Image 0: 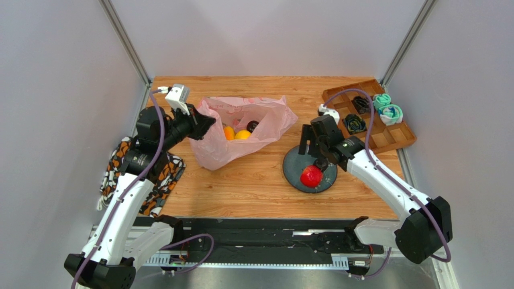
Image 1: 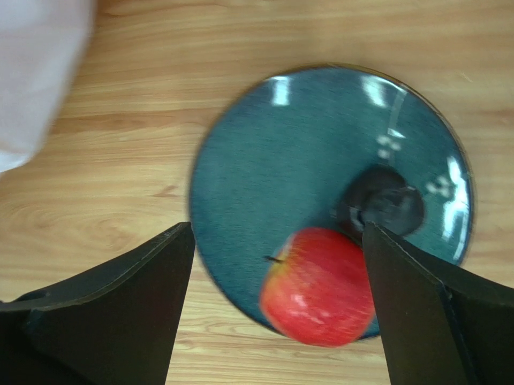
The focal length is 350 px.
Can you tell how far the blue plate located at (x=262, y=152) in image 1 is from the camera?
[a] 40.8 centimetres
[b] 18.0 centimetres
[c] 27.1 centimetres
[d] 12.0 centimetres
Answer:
c
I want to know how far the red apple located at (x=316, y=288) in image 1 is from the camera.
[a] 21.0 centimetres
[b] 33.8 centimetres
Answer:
a
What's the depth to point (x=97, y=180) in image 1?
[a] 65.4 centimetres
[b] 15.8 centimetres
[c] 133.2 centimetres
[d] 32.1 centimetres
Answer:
d
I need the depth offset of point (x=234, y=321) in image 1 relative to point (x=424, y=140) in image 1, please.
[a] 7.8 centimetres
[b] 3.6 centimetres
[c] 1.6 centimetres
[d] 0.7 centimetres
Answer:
a
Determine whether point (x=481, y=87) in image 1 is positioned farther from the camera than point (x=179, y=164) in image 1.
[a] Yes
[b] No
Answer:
b
